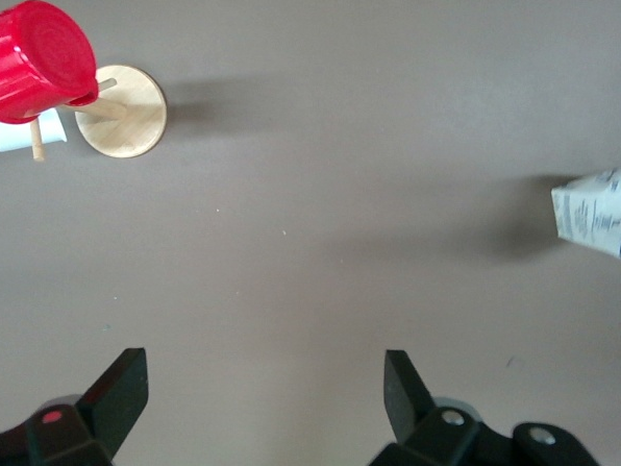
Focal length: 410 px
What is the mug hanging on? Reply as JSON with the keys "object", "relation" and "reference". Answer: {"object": "red mug", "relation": "on", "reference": "wooden stand"}
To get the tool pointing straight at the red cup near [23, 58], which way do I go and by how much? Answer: 16.1 centimeters left, 15.8 centimeters up
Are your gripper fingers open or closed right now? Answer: They are open, with a wide gap between them.
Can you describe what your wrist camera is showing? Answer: A red mug hangs on a wooden stand with a round base at the upper left, a white printed carton is partly visible at the right edge, and two black gripper fingers reach in from the bottom over a plain grey surface.
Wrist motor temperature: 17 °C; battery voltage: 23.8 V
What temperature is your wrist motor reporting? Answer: 17 °C
